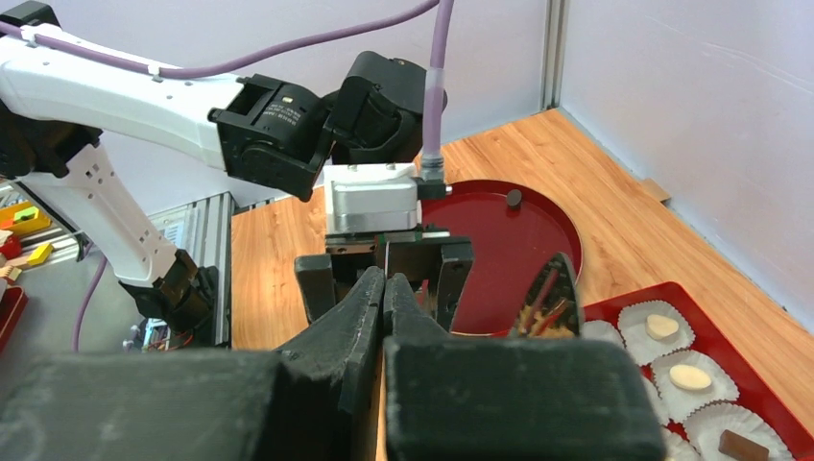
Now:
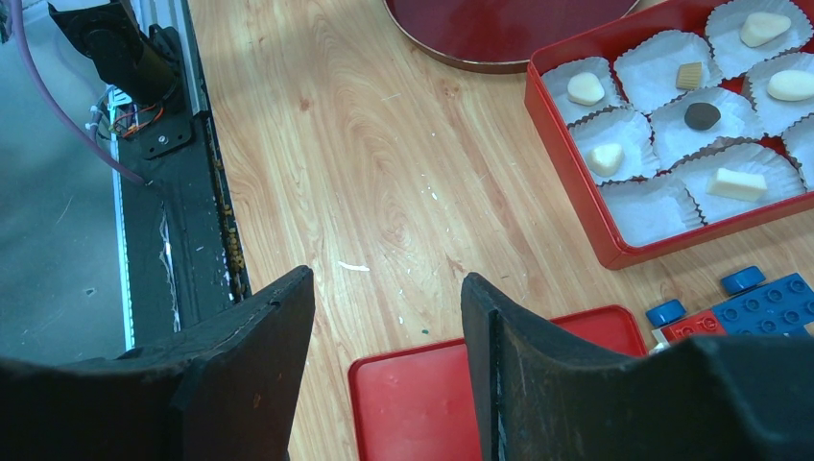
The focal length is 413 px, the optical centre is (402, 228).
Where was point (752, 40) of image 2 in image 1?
[653, 335]
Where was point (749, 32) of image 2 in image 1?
[649, 328]
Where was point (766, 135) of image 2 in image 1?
[675, 419]
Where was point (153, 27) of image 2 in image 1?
[199, 270]
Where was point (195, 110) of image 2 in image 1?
[218, 340]
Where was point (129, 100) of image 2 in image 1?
[165, 323]
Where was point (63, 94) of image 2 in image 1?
[112, 311]
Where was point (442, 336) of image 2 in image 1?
out of view
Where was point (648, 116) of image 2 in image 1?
hidden
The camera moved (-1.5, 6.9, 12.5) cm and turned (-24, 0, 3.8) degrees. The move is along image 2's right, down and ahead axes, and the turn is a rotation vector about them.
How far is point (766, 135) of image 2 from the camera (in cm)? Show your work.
In image 1: (675, 419)
Lens distortion: small
Without the rotation = (675, 419) rotated by (24, 0, -3.8) degrees = (657, 218)
Parallax in x = 657 - 766 = -109 px
Pixels from centre = 657 - 402 = 255 px
Depth = (focal length × move right - pixels from centre × move ahead) / parallax = (413 × (-1.5) - 255 × 12.5) / (-109) = (-619.5 - 3187.5) / (-109) = -3807 / (-109) = 34.9 cm
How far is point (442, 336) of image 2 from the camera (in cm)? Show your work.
In image 1: out of view, so can't triangulate
Depth by eye ≈ 37.0 cm
